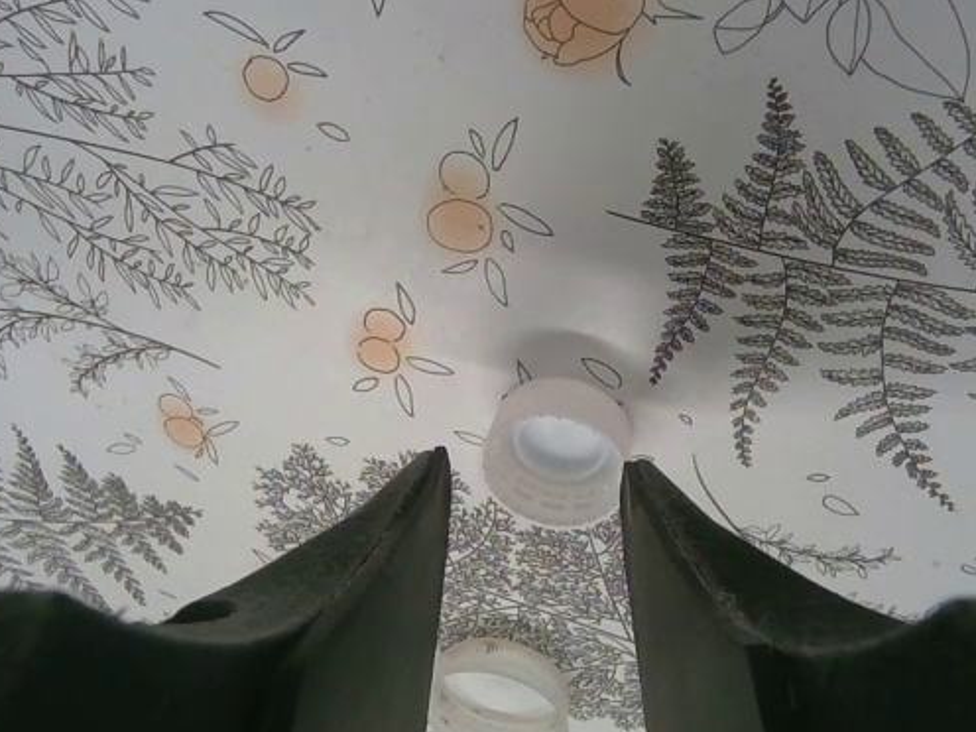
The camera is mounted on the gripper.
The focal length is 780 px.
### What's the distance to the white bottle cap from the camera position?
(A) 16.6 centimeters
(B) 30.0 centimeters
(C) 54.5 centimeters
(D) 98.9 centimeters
A

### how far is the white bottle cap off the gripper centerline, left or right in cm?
right by 0.5 centimeters

